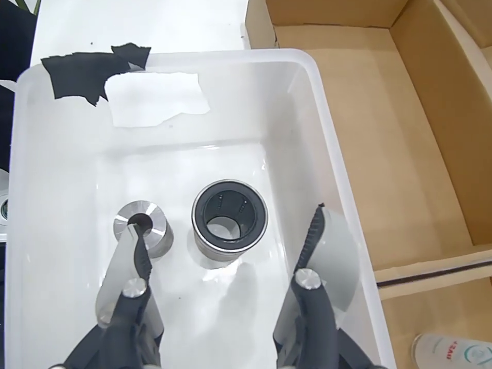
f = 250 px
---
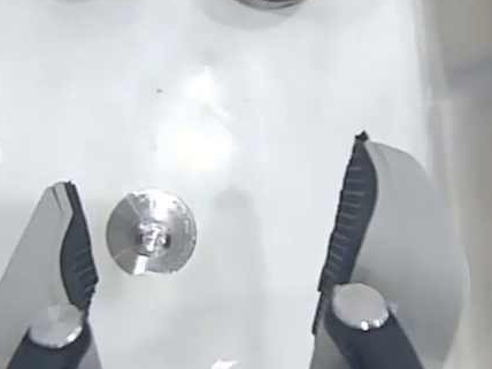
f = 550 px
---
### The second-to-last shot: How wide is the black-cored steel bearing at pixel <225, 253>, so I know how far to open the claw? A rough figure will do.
About 5 centimeters.

